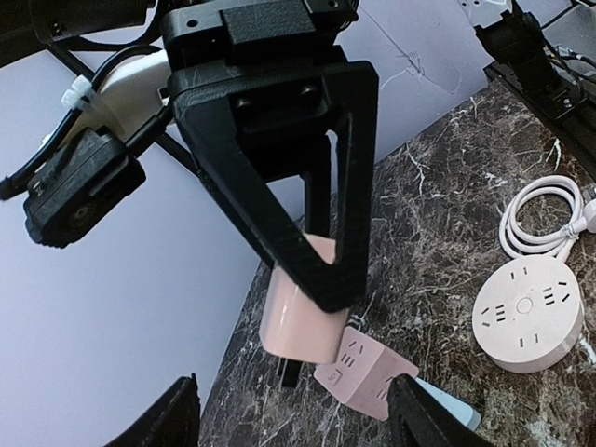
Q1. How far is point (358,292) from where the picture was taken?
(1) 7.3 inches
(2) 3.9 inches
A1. (2)

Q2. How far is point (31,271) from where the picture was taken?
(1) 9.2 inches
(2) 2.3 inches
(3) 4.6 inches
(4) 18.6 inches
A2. (4)

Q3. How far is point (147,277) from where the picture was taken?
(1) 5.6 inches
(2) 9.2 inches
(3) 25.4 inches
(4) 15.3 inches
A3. (3)

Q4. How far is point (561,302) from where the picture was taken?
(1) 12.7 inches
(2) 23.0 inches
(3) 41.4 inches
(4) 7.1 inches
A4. (4)

